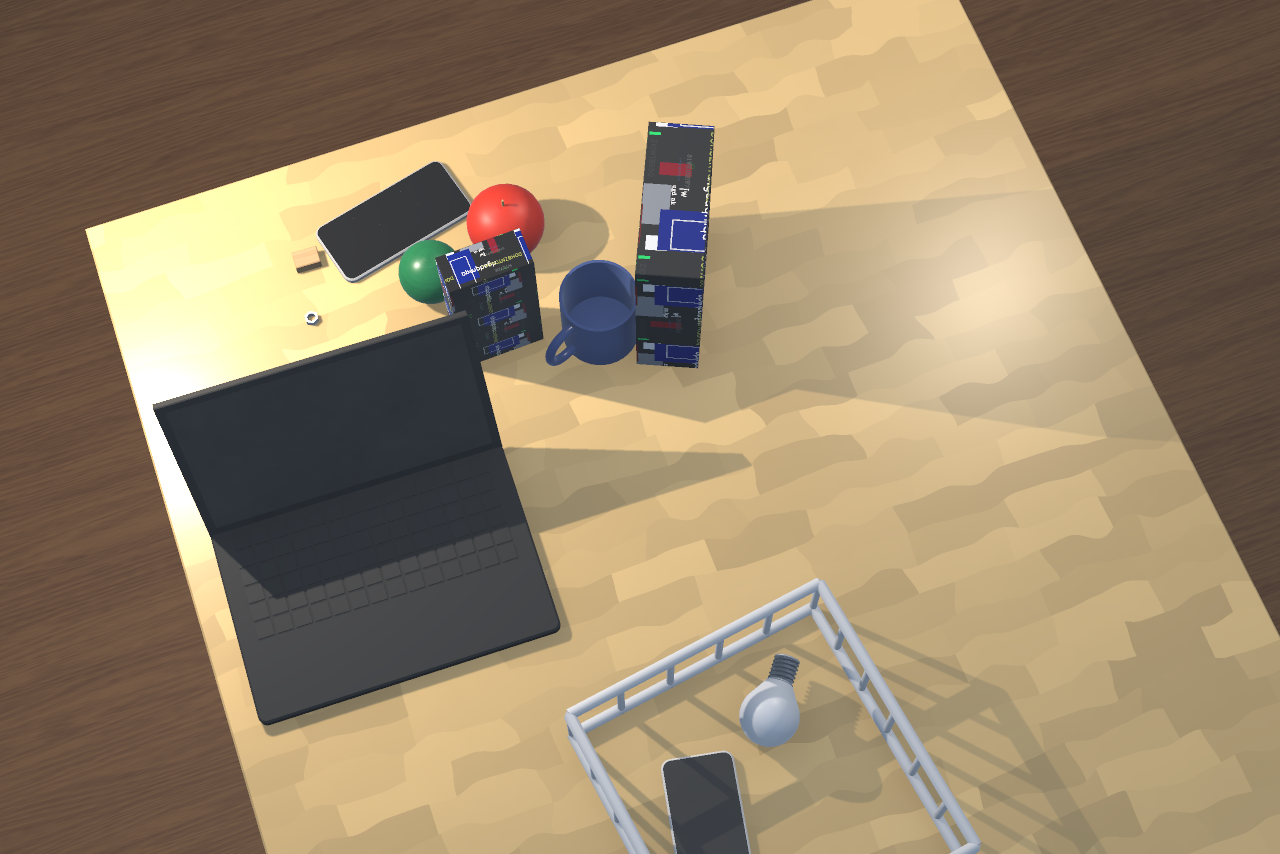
<question>What's the range from the camera to the bulb at pixel column 772, row 705? Report lengths in m.</question>
<answer>Maybe 1.8 metres.</answer>
<question>Which is at a greater distance from the camera, the phone at pixel column 393, row 221 or the spot at pixel column 215, row 704?</question>
<answer>the spot at pixel column 215, row 704</answer>
<question>How far back from the lens is the block at pixel column 306, row 259? Report lengths in m.</question>
<answer>The depth is 2.0 metres.</answer>
<question>What distance is there between the box at pixel column 673, row 244 and the bulb at pixel column 772, row 705? Report lengths in m.</question>
<answer>~0.4 metres</answer>
